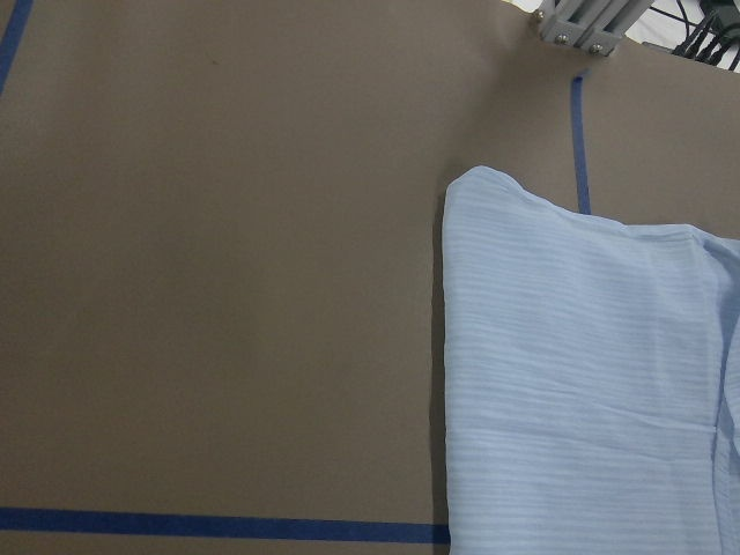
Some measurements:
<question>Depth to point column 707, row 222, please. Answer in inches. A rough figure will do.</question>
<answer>Around 17 in.</answer>
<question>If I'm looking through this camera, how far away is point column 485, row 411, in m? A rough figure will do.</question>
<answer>Around 0.33 m.</answer>
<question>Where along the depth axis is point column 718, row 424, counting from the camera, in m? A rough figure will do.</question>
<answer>Around 0.37 m.</answer>
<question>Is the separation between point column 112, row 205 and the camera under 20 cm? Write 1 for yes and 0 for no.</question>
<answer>0</answer>
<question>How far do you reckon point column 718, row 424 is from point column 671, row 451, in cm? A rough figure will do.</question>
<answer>Around 5 cm.</answer>
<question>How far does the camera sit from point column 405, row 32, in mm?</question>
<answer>Around 411 mm.</answer>
